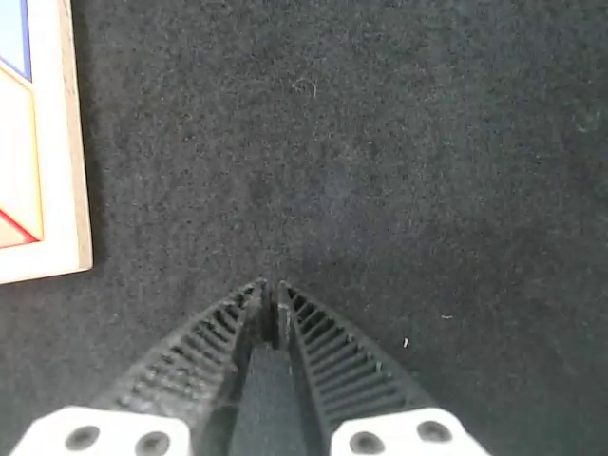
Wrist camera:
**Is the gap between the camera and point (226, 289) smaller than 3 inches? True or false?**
false

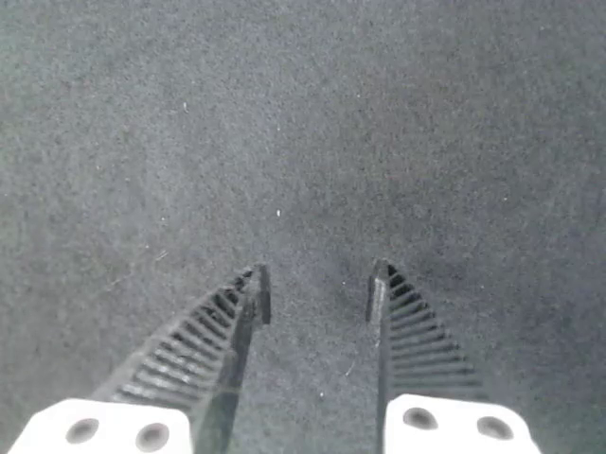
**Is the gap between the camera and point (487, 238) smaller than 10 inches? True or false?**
true

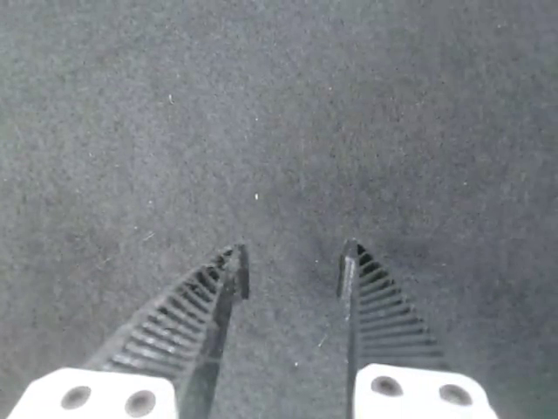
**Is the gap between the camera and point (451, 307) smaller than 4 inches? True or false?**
false

